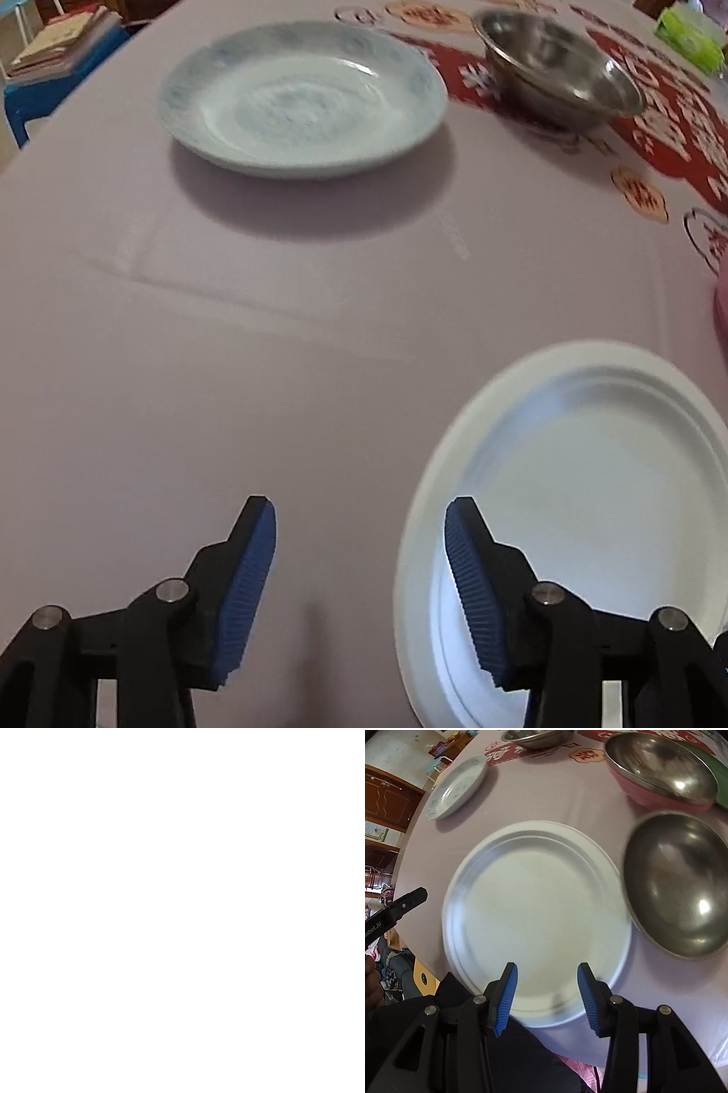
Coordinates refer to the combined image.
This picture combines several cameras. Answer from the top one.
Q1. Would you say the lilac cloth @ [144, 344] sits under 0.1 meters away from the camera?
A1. no

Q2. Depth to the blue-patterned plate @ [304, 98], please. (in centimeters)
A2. 25.9 centimeters

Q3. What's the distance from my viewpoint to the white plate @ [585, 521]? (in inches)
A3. 7.2 inches

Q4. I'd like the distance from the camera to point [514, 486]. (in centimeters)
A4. 18.5 centimeters

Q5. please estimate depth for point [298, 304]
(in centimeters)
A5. 20.3 centimeters

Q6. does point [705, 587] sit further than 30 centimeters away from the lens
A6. no

